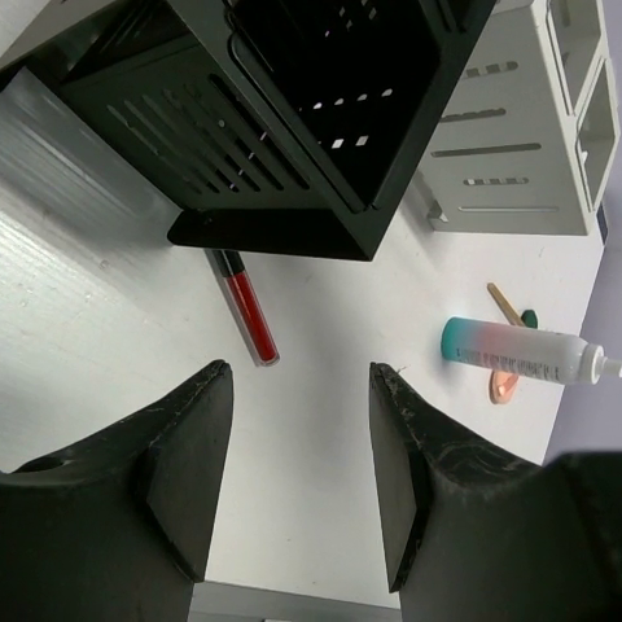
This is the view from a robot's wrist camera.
Operator: If the gripper moved a little to the left in this view, would it get closer to the slim red-and-black tube at pixel (231, 266)?
Robot: Yes.
Operator: If horizontal pixel positions are counted from the image's right edge, is the slim red-and-black tube at pixel (231, 266)'s value smaller or larger than the gripper's?
Robot: Larger.
